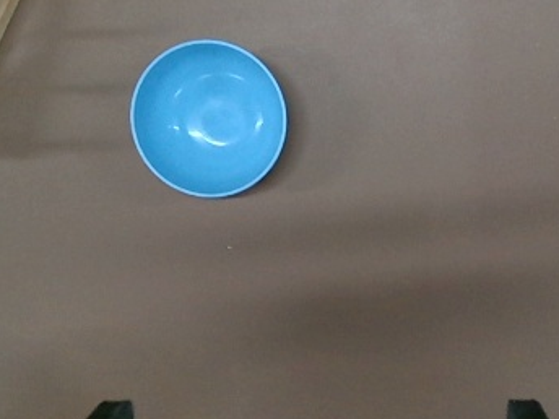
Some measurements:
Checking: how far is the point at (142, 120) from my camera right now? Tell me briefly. Maybe 22.5 inches.
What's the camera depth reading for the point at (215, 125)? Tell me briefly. 23.2 inches from the camera.
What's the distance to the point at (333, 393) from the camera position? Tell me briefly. Close to 24.6 inches.
